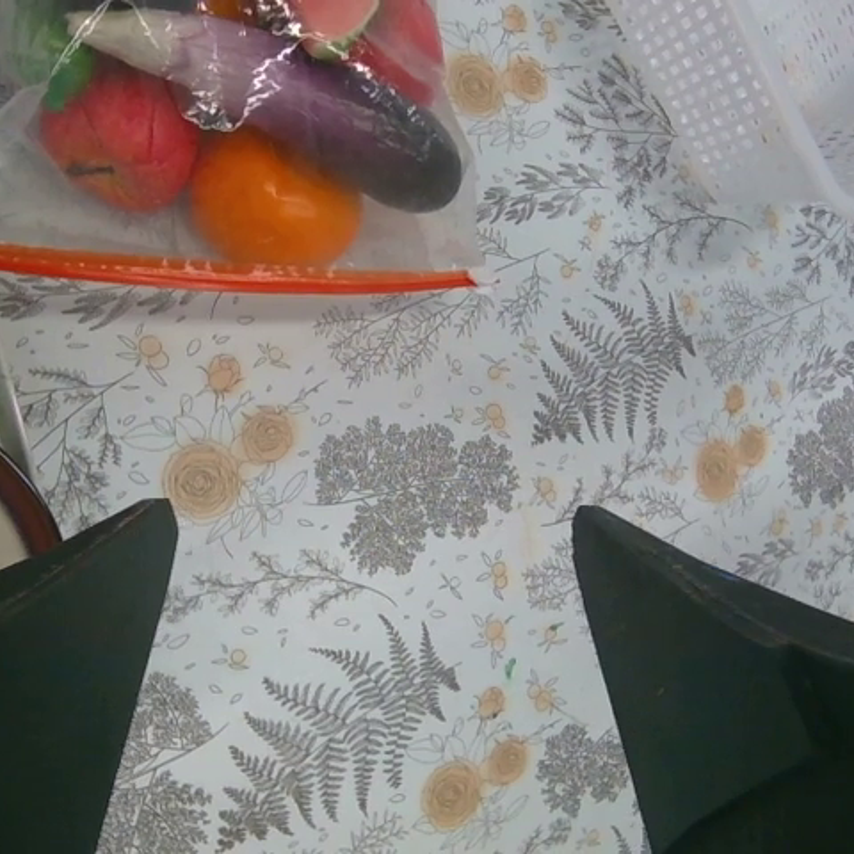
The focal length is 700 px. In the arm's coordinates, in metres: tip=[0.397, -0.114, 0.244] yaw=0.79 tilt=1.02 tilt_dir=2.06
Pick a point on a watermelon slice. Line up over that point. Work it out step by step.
Watermelon slice: at (322, 36)
Going straight down, the gripper lands at: (186, 497)
Gap right in the picture ≈ 0.026 m
Gap up in the picture ≈ 0.178 m
Picture right, in the arm's axes = (cos(yaw), sin(yaw)) = (cos(0.79), sin(0.79)) = (0.704, 0.710)
Picture up, in the arm's axes = (-sin(yaw), cos(yaw)) = (-0.710, 0.704)
Move = gap right × picture right + gap up × picture up = 0.026 × (0.704, 0.710) + 0.178 × (-0.710, 0.704) = (-0.108, 0.144) m
Goal = tip + move = (0.397, -0.114) + (-0.108, 0.144) = (0.289, 0.030) m
Distance to move = √((-0.108)² + 0.144²) = 0.180 m
Lined up before the move (within 0.02 m)? 0.180 ≥ 0.02, so no
